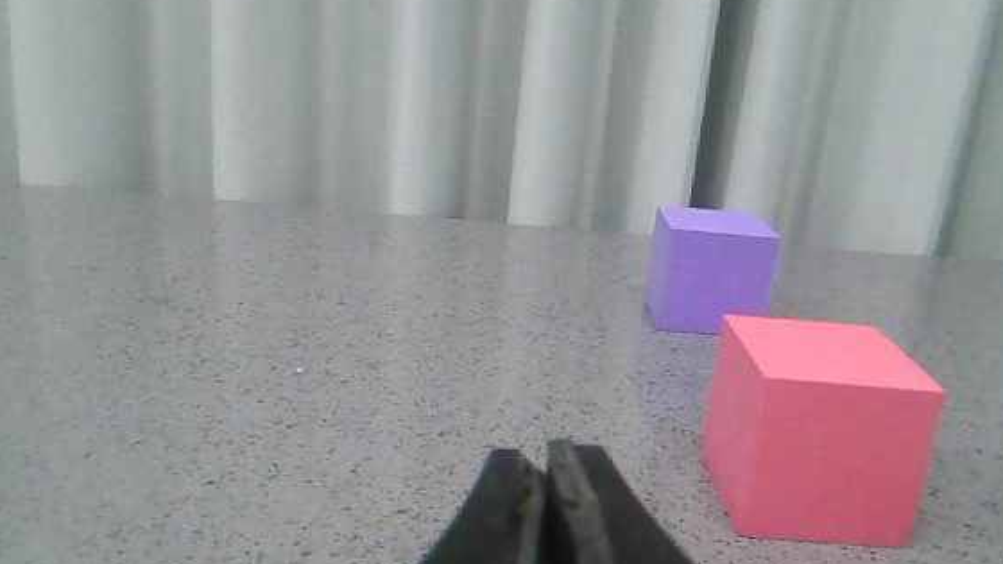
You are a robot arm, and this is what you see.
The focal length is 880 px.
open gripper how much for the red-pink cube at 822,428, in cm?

approx. 8 centimeters

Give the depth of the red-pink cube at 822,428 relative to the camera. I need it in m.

approx. 0.29 meters

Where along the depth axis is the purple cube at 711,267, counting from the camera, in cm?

approx. 49 centimeters

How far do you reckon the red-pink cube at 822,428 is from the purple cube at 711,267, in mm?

approx. 204 millimeters

